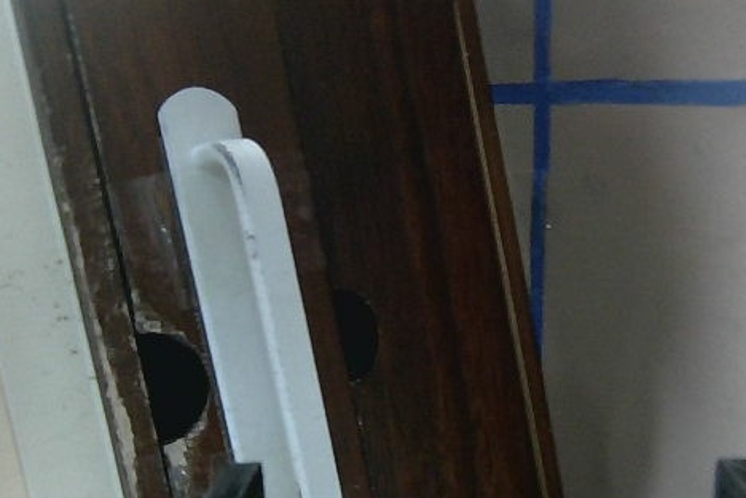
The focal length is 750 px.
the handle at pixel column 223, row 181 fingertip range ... 14.9 centimetres
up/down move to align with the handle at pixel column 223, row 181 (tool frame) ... up 5.5 centimetres
